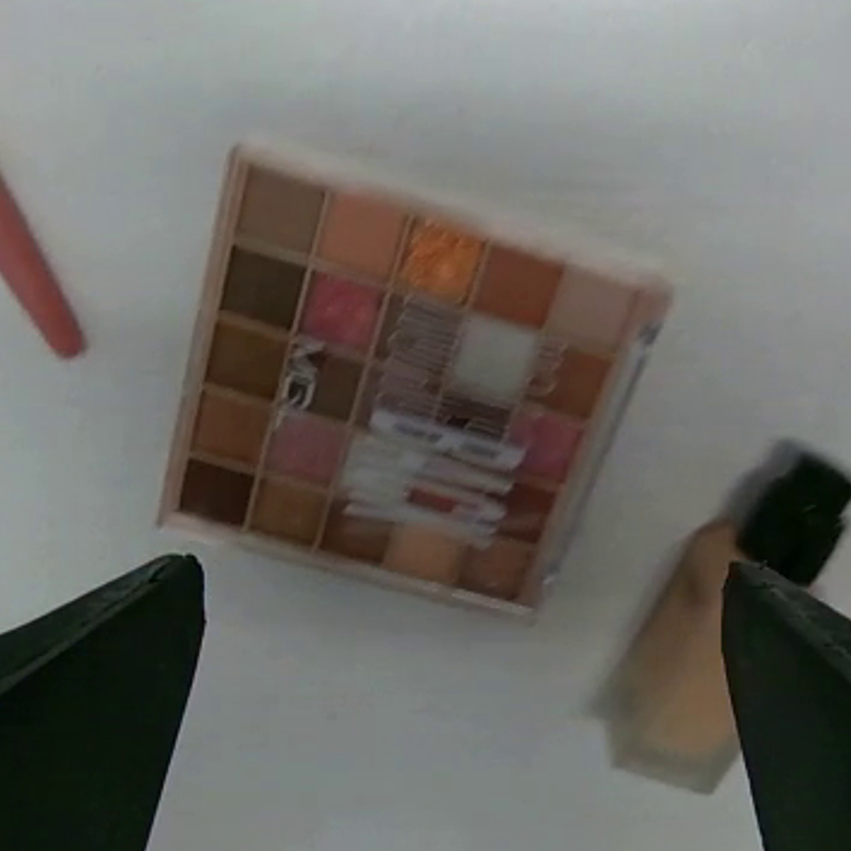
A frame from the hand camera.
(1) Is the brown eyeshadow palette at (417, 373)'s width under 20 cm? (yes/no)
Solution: Yes
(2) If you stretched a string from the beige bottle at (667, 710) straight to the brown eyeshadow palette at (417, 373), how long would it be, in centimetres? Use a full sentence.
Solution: The actual distance between the beige bottle at (667, 710) and the brown eyeshadow palette at (417, 373) is close to 11 cm.
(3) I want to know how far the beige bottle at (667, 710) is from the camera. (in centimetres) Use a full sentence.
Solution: From the viewpoint of this photo, the beige bottle at (667, 710) is 25 cm away.
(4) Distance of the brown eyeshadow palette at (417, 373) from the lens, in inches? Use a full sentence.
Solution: The distance between the lens and the brown eyeshadow palette at (417, 373) is 9 in.
